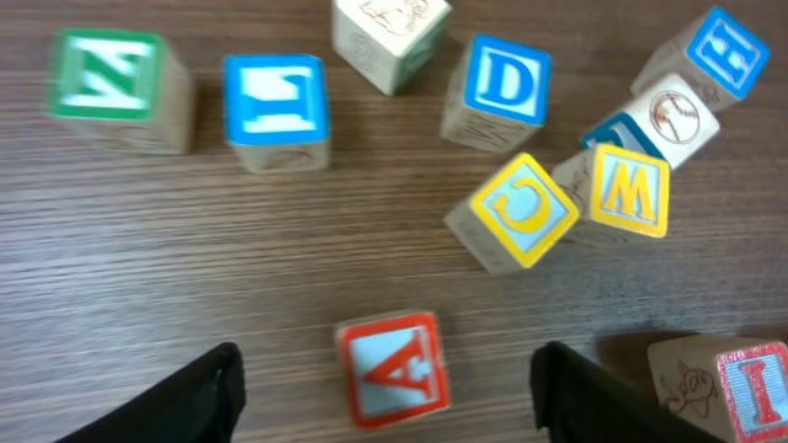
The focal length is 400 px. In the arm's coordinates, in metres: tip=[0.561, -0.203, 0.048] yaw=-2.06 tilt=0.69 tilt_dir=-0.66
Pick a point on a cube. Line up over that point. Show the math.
Cube: at (394, 367)
Spot straight below the gripper: (380, 352)
Gap right in the picture ~ 0.004 m
Gap up in the picture ~ -0.003 m
Picture right, in the arm's axes = (cos(yaw), sin(yaw)) = (cos(-2.06), sin(-2.06)) = (-0.470, -0.883)
Picture up, in the arm's axes = (-sin(yaw), cos(yaw)) = (0.883, -0.470)
Move = gap right * picture right + gap up * picture up = 0.004 * (-0.470, -0.883) + (-0.003) * (0.883, -0.470) = (-0.005, -0.002) m
New position = tip + move = (0.561, -0.203) + (-0.005, -0.002) = (0.556, -0.205) m
Length of the move = sqrt((-0.005)**2 + (-0.002)**2) = 0.005 m
Already lined up (within 0.02 m)? 0.005 < 0.02, so yes
